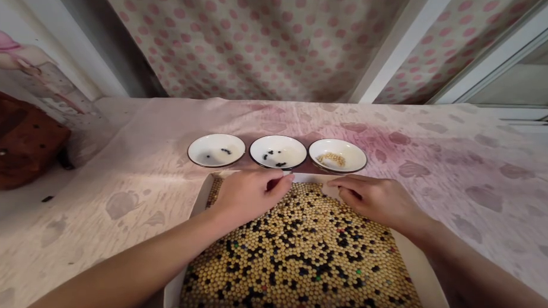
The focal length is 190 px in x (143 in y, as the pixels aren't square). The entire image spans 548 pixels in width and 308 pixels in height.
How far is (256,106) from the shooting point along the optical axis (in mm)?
541

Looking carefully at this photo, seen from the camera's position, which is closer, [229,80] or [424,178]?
[424,178]

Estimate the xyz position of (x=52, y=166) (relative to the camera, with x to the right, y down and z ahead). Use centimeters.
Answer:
(-43.5, 3.2, 32.6)

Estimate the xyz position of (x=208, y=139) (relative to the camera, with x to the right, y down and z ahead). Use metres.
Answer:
(-0.132, -0.039, 0.365)

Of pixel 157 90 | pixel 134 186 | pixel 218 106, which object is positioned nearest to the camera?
pixel 134 186

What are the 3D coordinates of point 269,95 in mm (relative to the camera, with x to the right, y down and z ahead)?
(-19, -284, 677)

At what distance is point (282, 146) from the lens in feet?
1.316

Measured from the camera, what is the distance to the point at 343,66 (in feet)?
1.983

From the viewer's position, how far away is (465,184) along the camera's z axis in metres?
0.401

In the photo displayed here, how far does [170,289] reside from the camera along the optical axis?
7.89 inches

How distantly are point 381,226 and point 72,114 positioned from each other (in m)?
0.670

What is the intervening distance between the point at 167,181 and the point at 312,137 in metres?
0.344

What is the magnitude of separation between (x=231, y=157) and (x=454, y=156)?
50.5 centimetres

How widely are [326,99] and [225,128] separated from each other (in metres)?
0.487

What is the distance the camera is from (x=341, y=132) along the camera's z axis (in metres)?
0.486

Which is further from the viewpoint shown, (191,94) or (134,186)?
(191,94)

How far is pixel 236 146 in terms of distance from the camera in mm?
384

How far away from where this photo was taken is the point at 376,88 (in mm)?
576

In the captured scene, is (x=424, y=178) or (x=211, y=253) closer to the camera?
(x=211, y=253)

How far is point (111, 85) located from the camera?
52.8 centimetres

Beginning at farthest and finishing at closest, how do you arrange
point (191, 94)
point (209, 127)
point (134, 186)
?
point (191, 94) → point (209, 127) → point (134, 186)

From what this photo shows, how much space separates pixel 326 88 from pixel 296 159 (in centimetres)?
49.1

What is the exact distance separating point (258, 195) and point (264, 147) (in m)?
0.182
